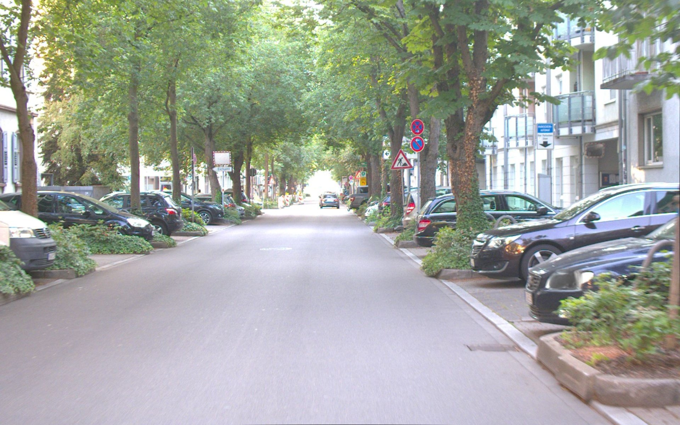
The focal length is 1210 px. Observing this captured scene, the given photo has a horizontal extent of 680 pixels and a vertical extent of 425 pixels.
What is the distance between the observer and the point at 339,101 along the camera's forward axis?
58.3 m

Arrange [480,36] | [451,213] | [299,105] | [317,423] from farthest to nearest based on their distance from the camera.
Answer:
1. [299,105]
2. [451,213]
3. [480,36]
4. [317,423]

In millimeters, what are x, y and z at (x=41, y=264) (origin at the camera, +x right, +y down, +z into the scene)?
(-4938, 938, 20215)

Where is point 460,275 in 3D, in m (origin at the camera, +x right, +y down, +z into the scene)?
(2.08, 1.12, 20.47)

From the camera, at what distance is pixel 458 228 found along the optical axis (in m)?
21.8

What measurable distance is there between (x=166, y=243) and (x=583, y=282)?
24358 millimetres

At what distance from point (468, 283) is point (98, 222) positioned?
14.6 meters

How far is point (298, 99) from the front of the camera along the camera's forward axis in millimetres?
67294

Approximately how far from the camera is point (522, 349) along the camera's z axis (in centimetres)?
1207

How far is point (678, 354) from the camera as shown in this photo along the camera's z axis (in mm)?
9904

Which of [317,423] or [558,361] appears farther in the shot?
[558,361]

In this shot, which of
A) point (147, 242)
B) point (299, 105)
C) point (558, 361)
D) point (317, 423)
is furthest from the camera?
point (299, 105)

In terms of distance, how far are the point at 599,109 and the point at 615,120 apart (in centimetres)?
126

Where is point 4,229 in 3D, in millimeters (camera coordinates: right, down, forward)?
(-5493, 348, 19977)

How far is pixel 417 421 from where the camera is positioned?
26.9 ft

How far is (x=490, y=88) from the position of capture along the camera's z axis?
70.1ft

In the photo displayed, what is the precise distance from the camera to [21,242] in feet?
65.6

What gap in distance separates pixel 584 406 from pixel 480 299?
319 inches

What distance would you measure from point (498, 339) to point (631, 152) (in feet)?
77.3

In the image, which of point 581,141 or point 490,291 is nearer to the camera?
point 490,291

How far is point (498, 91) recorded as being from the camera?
21291 millimetres

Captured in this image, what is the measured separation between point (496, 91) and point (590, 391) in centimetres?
1316

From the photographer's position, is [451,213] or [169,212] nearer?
[451,213]
